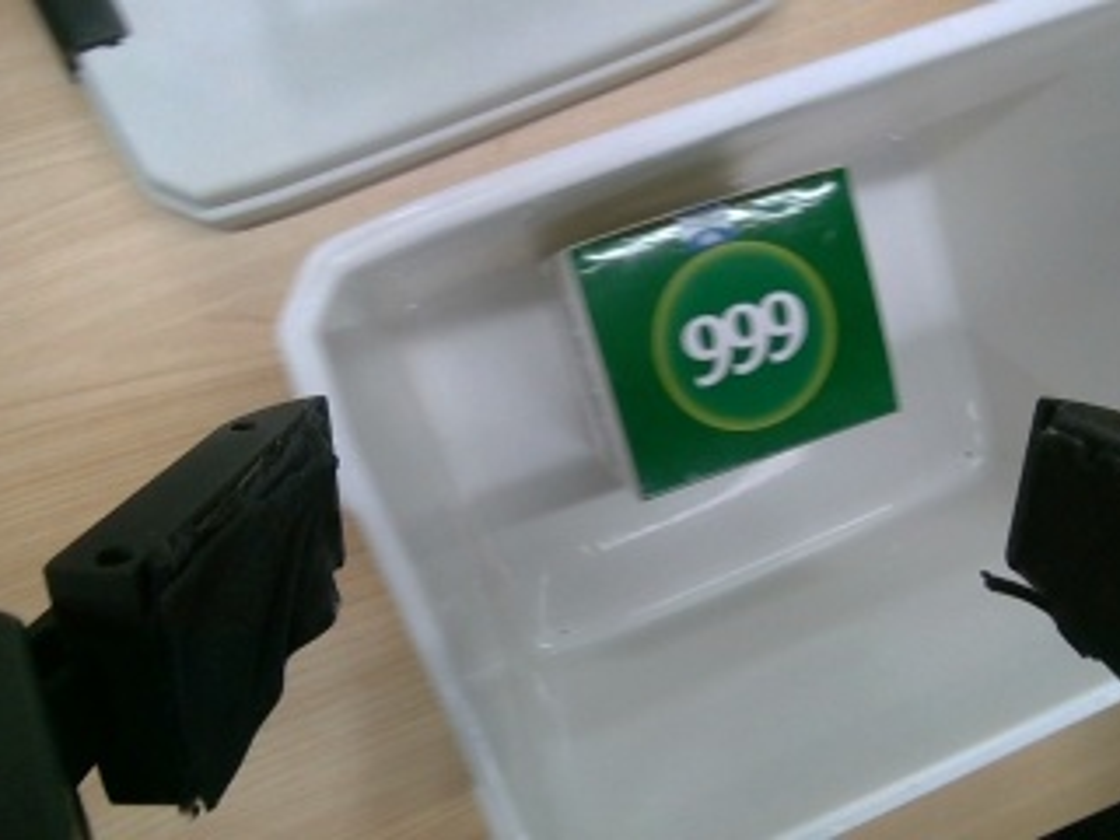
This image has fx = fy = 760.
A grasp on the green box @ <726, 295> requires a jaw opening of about 0.08m.
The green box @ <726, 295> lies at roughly 0.22m from the camera.
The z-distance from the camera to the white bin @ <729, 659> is 0.29m.
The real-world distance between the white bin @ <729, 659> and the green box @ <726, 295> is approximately 0.15m.
